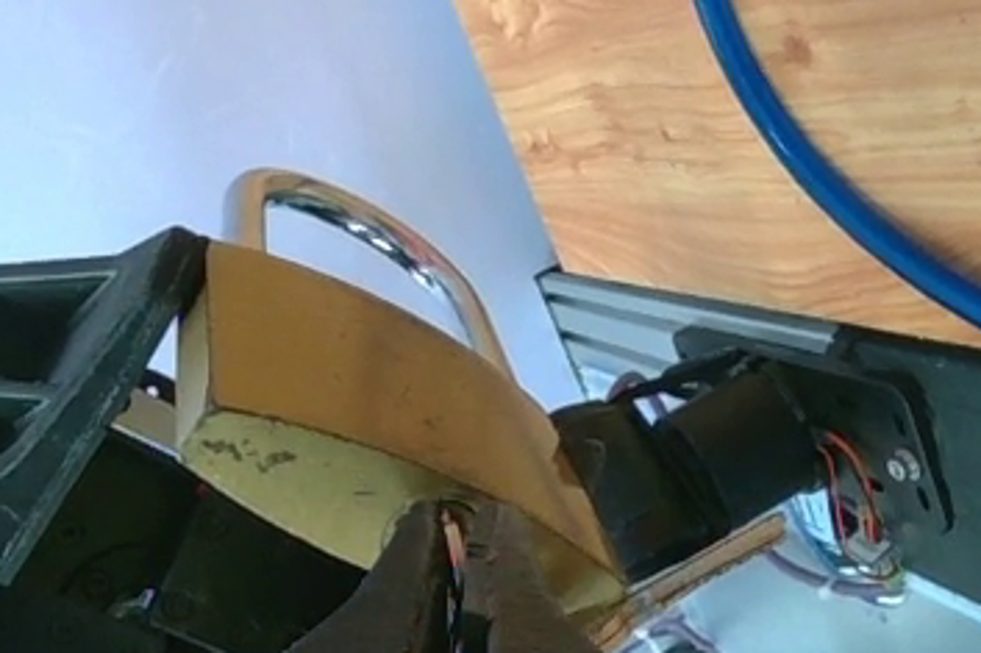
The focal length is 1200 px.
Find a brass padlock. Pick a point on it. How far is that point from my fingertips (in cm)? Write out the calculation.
Where the fingertips would meet: at (474, 539), depth: about 14.9 cm
Brass padlock: at (348, 418), depth: about 15.0 cm
Ahead = object depth - fingertip depth = 15.0 - 14.9 = 0.1 cm
Right of the fingertips: about -1.6 cm
Down from the fingertips: about -1.5 cm
Straight-line distance = sqrt(ahead^2 + right^2 + down^2) = sqrt(0.1^2 + (-1.6)^2 + (-1.5)^2) = 2.2 cm
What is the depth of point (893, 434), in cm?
48.4
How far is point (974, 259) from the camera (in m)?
0.400
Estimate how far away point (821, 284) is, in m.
0.500
